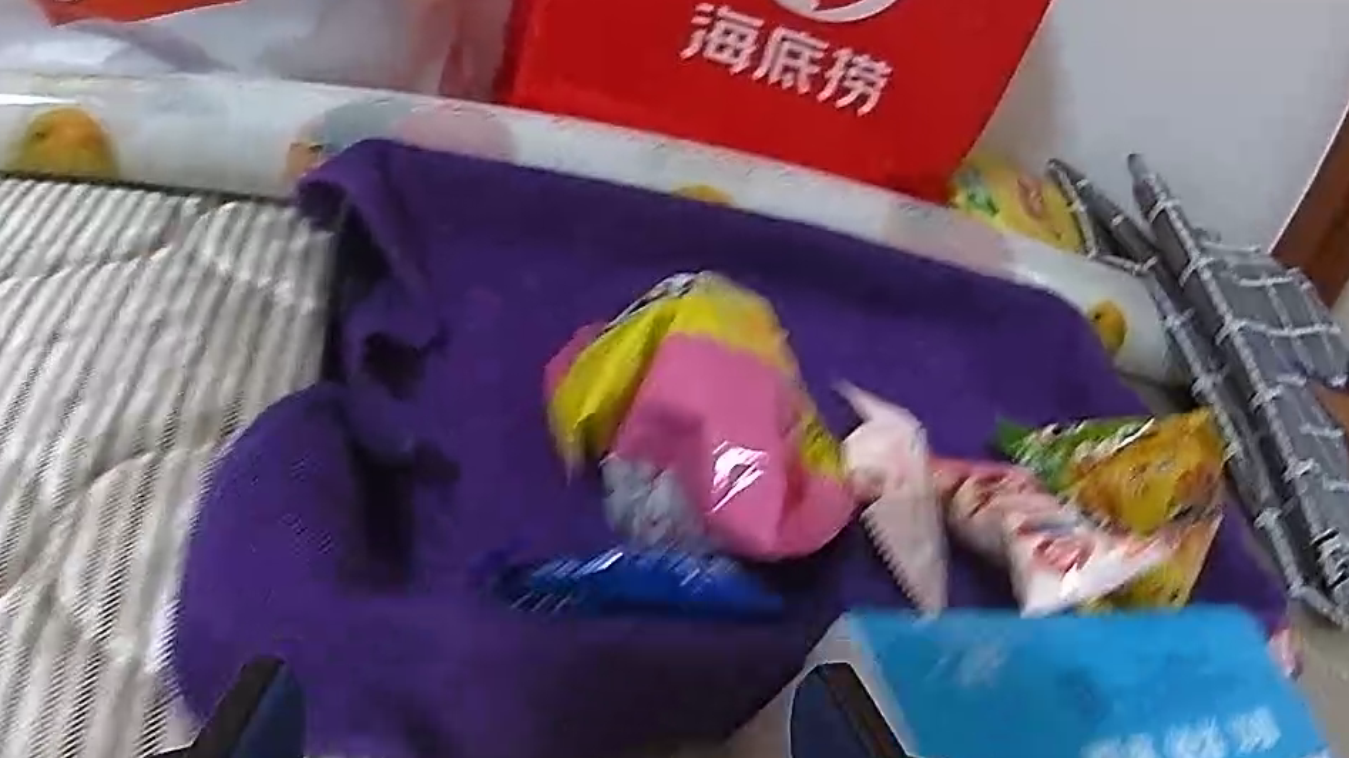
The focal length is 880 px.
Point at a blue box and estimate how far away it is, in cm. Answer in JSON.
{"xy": [1124, 745], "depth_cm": 13.7}
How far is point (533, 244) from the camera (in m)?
0.319
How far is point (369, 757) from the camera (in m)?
0.165
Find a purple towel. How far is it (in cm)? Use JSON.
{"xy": [473, 633], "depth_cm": 15.5}
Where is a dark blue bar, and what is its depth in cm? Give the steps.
Pixel: (624, 582)
Endpoints: (507, 573), (773, 590)
Size in the image = sqrt((773 - 507)^2 + (590 - 573)^2) = 267 px
Physical size ≈ 5.2 cm
Depth = focal length * physical size / size in the image = 880 * 5.2 / 267 = 17.1 cm
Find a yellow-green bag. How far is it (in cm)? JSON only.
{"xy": [1137, 478], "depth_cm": 22.5}
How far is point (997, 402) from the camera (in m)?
0.340
